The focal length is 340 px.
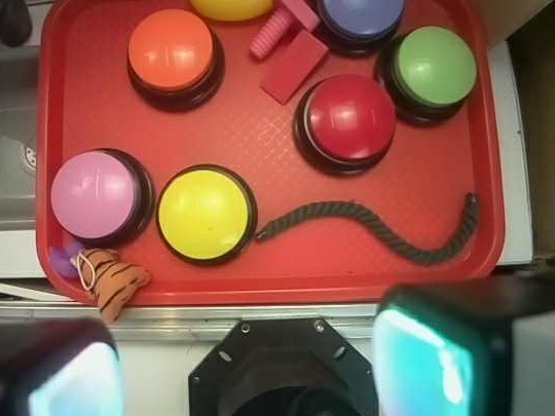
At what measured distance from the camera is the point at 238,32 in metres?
0.312

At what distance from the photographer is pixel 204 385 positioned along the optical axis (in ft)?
0.856

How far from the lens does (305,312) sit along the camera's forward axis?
28.5 cm

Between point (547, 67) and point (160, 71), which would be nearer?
point (160, 71)

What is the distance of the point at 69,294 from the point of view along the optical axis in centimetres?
27.0

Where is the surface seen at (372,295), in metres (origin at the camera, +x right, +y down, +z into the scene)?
(0.081, 0.074, 0.292)

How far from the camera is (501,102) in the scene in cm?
34.1

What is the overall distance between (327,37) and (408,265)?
21.7 centimetres

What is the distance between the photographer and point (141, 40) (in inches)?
10.53

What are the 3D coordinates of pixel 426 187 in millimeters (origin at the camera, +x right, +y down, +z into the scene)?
(136, -19, 319)

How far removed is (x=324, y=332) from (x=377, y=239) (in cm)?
9.6

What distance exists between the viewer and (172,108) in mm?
296

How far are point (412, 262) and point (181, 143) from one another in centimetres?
23.4

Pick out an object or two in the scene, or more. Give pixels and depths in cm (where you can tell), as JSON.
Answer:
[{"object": "red tray", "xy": [246, 133], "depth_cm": 30.4}, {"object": "red button", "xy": [350, 117], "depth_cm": 27.9}, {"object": "yellow button", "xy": [207, 214], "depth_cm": 26.0}, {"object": "green button", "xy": [436, 68], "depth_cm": 28.9}, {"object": "dark green rope", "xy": [379, 230]}]

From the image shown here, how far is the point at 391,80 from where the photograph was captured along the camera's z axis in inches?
11.88

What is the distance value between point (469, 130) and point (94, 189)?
34.0 centimetres
